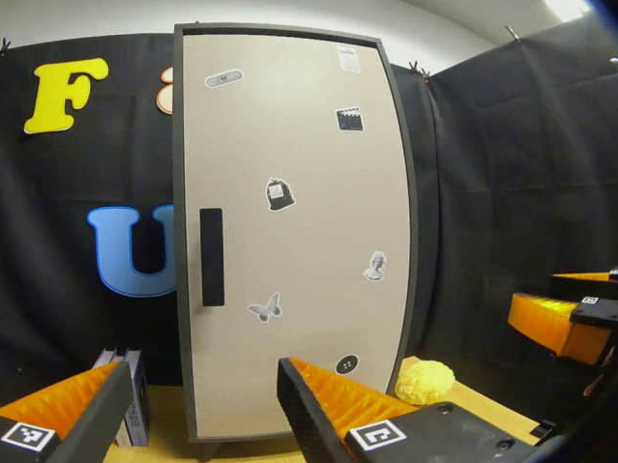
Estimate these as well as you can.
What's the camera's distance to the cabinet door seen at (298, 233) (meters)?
0.434 m
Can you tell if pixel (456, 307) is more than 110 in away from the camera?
no
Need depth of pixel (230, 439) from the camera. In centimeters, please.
44.1 cm
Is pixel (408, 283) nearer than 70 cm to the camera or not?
yes
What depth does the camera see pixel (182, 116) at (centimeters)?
38.4 cm
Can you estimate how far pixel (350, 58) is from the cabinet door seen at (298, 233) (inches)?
13.9 in
